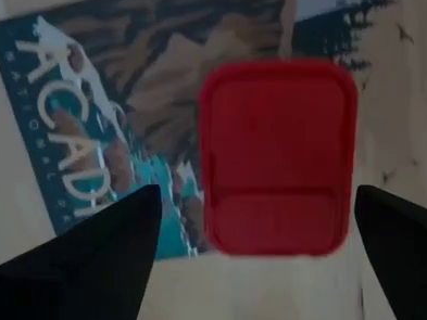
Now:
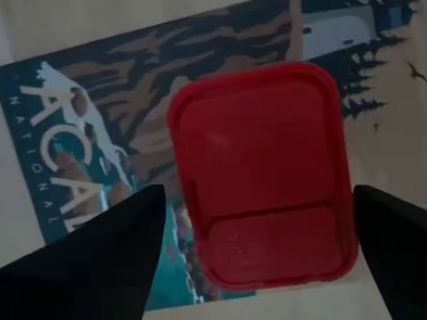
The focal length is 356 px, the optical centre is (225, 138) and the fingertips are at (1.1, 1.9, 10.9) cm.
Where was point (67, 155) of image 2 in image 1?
[65, 112]
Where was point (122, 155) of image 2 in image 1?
[119, 112]
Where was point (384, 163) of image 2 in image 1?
[371, 121]
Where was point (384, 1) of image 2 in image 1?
out of view
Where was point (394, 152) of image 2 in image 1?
[381, 111]
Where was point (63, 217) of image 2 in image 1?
[61, 173]
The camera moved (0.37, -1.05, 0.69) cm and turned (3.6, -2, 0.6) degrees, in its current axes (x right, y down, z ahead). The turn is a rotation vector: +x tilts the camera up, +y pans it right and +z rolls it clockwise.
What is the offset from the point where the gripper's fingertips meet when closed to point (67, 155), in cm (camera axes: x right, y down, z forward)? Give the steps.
In image 1: (65, 112)
Lens distortion: small
With the camera's turn undone = (65, 112) rotated by (-3.6, 2, -0.6) degrees = (80, 136)
Disparity in y = 136 − 155 = -19 px
Pixels from centre = 136 − 138 = -2 px
Depth = (focal length × move down − pixels from centre × move ahead) ÷ disparity = (356 × (-1.05) − (-2) × 0.69) ÷ (-19) = (-373.8 − (-1.38)) ÷ (-19) = -372.42 ÷ (-19) = 19.6 cm
Right of the camera = (x − centre x) × depth ÷ focal length = (67 − 225) × 19.6 ÷ 356 = -8.7 cm
Down from the camera = (y − centre y) × depth ÷ focal length = (155 − 138) × 19.6 ÷ 356 = 0.9 cm
From the fingertips = (right, down, depth) − fingertips = (-8.7, 0.9, 19.6) − (1.1, 1.9, 10.9) = (-9.8, -1.0, 8.7) cm
Between the fingers? no
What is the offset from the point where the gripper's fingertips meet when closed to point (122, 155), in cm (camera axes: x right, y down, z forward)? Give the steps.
In image 1: (119, 112)
Lens distortion: small
With the camera's turn undone = (119, 112) rotated by (-3.6, 2, -0.6) degrees = (132, 136)
Disparity in y = 136 − 155 = -19 px
Pixels from centre = 136 − 138 = -2 px
Depth = (focal length × move down − pixels from centre × move ahead) ÷ disparity = (356 × (-1.05) − (-2) × 0.69) ÷ (-19) = (-373.8 − (-1.38)) ÷ (-19) = -372.42 ÷ (-19) = 19.6 cm
Right of the camera = (x − centre x) × depth ÷ focal length = (122 − 225) × 19.6 ÷ 356 = -5.7 cm
Down from the camera = (y − centre y) × depth ÷ focal length = (155 − 138) × 19.6 ÷ 356 = 0.9 cm
From the fingertips = (right, down, depth) − fingertips = (-5.7, 0.9, 19.6) − (1.1, 1.9, 10.9) = (-6.8, -1.0, 8.7) cm
Between the fingers? no
